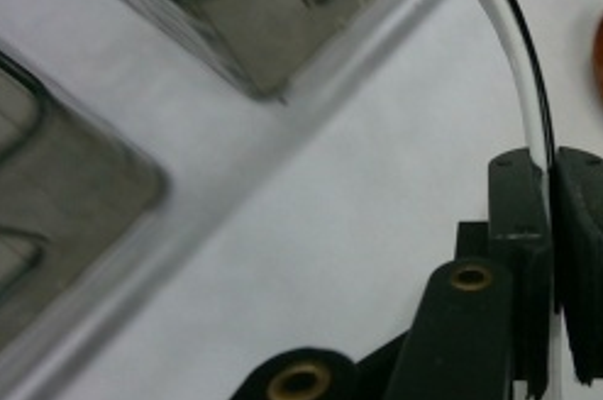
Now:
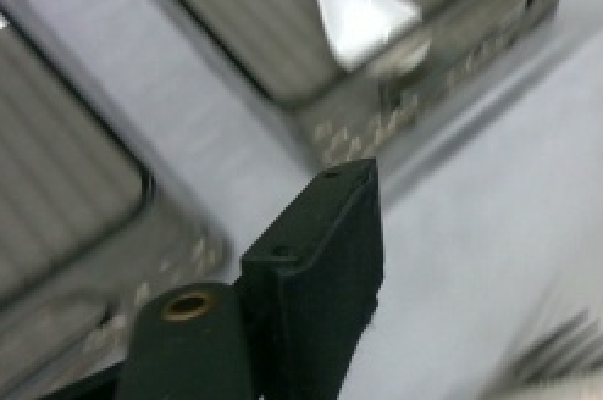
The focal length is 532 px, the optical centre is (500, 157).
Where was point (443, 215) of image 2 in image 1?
[389, 116]
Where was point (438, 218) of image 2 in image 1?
[384, 119]
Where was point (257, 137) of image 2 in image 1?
[175, 60]
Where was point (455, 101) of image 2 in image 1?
out of view
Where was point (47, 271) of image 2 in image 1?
out of view
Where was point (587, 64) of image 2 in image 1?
out of view
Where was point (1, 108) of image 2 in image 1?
out of view
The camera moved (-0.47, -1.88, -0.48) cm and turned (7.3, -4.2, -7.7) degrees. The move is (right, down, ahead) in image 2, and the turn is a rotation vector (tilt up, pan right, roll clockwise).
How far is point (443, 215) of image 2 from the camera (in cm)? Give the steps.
Same point in image 1: (389, 116)
Lens distortion: small
Corrected for the turn = (389, 116) rotated by (-7.3, 4.2, 7.7) degrees = (431, 172)
Disparity in y = 172 − 215 = -43 px
Pixels from centre = 172 − 157 = 15 px
Depth = (focal length × move down − pixels from centre × move ahead) / disparity = (532 × (-1.88) − 15 × (-0.48)) / (-43) = (-1000.16 − (-7.2)) / (-43) = -992.96 / (-43) = 23.1 cm
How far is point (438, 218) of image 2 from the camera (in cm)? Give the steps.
Same point in image 1: (384, 119)
Lens distortion: small
Corrected for the turn = (384, 119) rotated by (-7.3, 4.2, 7.7) degrees = (426, 174)
Disparity in y = 174 − 218 = -44 px
Pixels from centre = 174 − 157 = 17 px
Depth = (focal length × move down − pixels from centre × move ahead) / disparity = (532 × (-1.88) − 17 × (-0.48)) / (-44) = (-1000.16 − (-8.16)) / (-44) = -992 / (-44) = 22.5 cm
